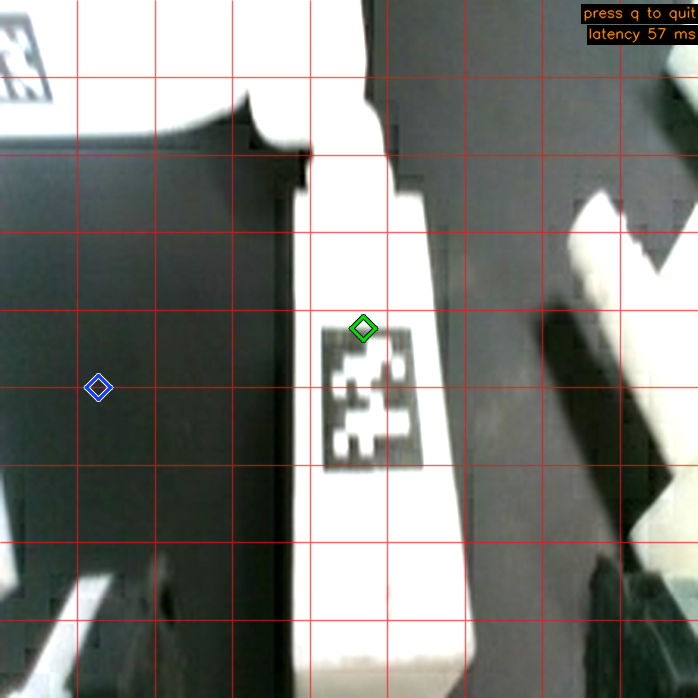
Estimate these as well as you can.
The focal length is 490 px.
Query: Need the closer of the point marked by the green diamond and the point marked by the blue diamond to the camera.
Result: point marked by the green diamond
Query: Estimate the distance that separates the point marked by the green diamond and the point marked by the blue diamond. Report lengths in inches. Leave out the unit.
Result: 2.8
